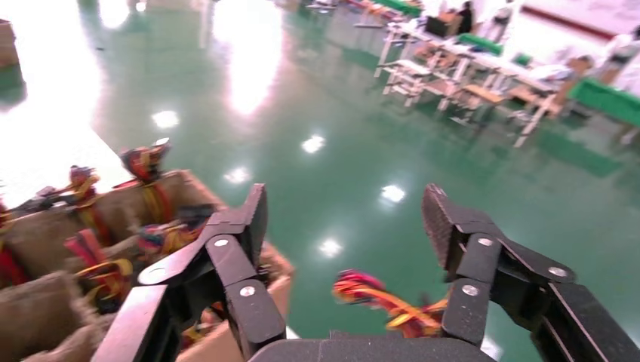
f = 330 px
How much distance separates the camera from the spot at pixel (32, 309)?
a. 0.59 meters b. 0.37 meters c. 0.23 meters
=> b
How much is the distance from the spot at pixel (483, 16) to the spot at pixel (32, 309)?
a. 8.76 meters b. 4.96 meters
=> b
How far off is the spot at pixel (497, 23) from the spot at pixel (195, 74)?
a. 3.62 meters b. 2.28 meters
=> a
